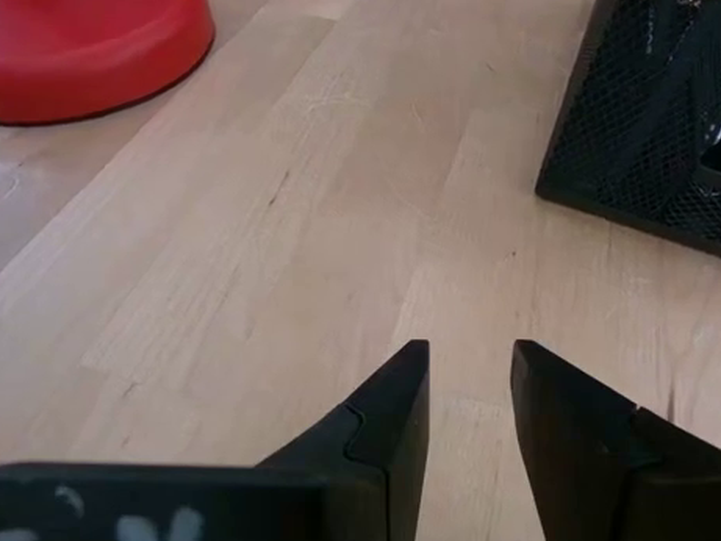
Input: Camera-wise, the surface at (355,130) or the surface at (573,454), which is closer?
Output: surface at (573,454)
Input: Camera-wise, the surface at (462,88) or the surface at (565,466), which is closer?
Output: surface at (565,466)
Input: Camera-wise, the surface at (205,335) or the surface at (555,515), which is closer?
Output: surface at (555,515)
Input: At what distance from the camera does the surface at (130,266) appear? [cm] Digits only.
Output: 19.6
